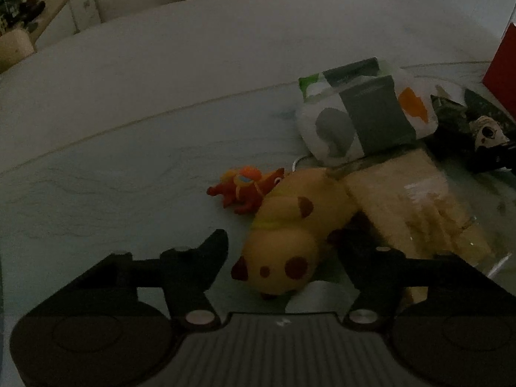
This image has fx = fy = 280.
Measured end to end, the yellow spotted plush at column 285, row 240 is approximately 7.0 centimetres.
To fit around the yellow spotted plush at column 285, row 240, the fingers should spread 4.2 centimetres.
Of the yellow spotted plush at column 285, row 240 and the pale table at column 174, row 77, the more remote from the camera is the pale table.
